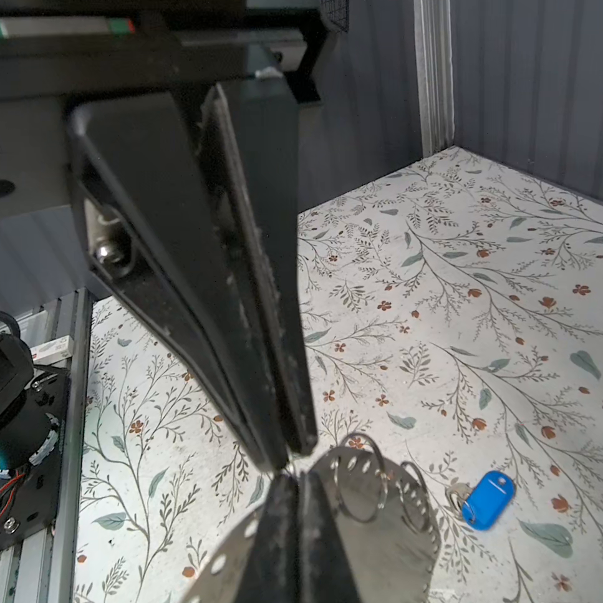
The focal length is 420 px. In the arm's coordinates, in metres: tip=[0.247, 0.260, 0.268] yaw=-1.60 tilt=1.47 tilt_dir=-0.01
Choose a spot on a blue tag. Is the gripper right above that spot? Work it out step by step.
Blue tag: at (484, 506)
Spot straight below the gripper: (293, 495)
Error right in the picture: about 0.095 m
Error up in the picture: about 0.119 m (as if seen from straight overhead; perspective puts the point's pixel below the landing spot)
Picture right, in the arm's axes = (cos(yaw), sin(yaw)) = (cos(-1.60), sin(-1.60)) = (-0.029, -1.000)
Picture up, in the arm's axes = (-sin(yaw), cos(yaw)) = (1.000, -0.029)
Move = error right * picture right + error up * picture up = 0.095 * (-0.029, -1.000) + 0.119 * (1.000, -0.029) = (0.116, -0.098) m
New position = tip + move = (0.247, 0.260) + (0.116, -0.098) = (0.363, 0.162) m
Length of the move = sqrt(0.116^2 + (-0.098)^2) = 0.152 m
Lined up (within 0.02 m)? 0.152 >= 0.02, so no
